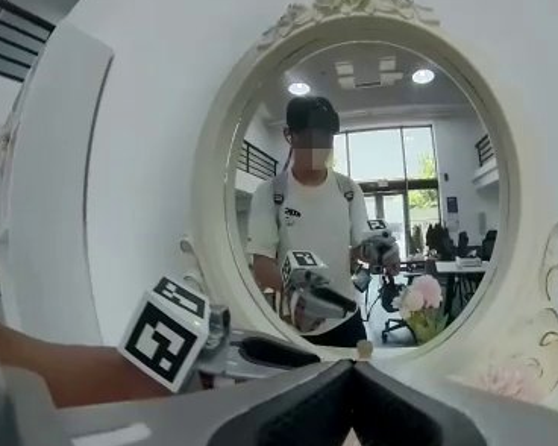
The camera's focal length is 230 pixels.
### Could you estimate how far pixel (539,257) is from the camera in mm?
Around 168 mm.

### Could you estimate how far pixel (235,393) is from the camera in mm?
Around 69 mm.

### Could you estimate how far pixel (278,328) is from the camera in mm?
Around 364 mm.

